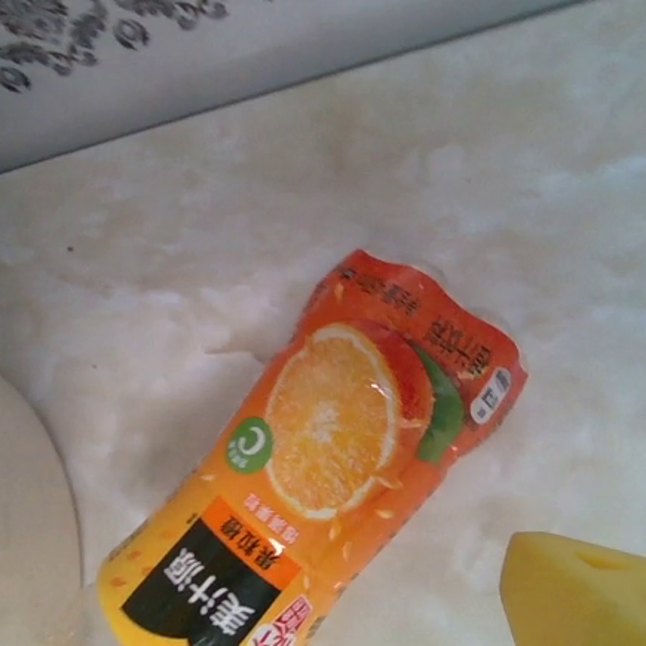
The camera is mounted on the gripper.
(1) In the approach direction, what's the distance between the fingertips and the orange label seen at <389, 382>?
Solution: 5.5 cm
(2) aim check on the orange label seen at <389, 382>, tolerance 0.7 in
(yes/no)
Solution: no
